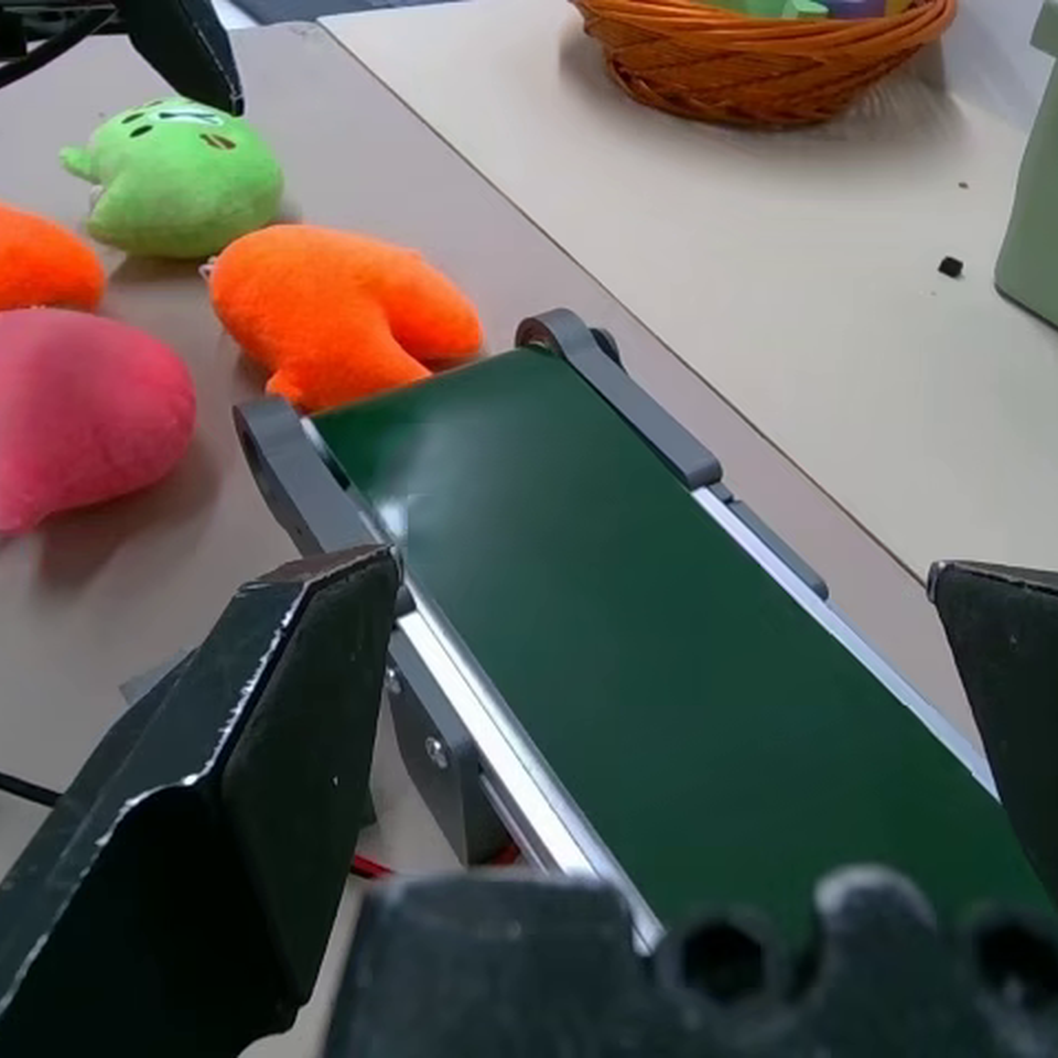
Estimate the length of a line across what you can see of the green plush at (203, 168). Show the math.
Real span ≈ 8.8 cm
Edges: (88, 215), (266, 144)
Apparent span = √((266 − 88)² + (215 − 144)²) = 192 px
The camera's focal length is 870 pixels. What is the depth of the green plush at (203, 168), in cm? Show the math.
Distance = focal length × real span ÷ apparent span = 870 × 8.8 ÷ 192 = 39.9 cm
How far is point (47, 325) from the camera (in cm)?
28.8
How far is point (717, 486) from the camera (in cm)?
27.1
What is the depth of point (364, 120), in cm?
53.4
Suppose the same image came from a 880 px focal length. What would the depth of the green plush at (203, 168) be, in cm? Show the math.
Distance = focal length × real span ÷ apparent span = 880 × 8.8 ÷ 192 = 40.3 cm
